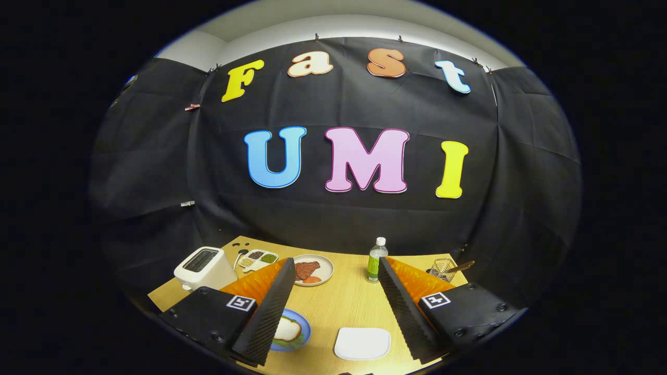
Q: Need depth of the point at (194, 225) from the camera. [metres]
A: Around 0.845 m.
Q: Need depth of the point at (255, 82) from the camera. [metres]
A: Around 0.649 m.
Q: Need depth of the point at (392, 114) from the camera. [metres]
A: Around 0.601 m.
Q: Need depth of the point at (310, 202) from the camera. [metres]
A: Around 0.760 m.
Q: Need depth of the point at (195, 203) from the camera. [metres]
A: Around 0.866 m.
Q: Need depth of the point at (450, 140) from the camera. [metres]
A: Around 0.589 m.
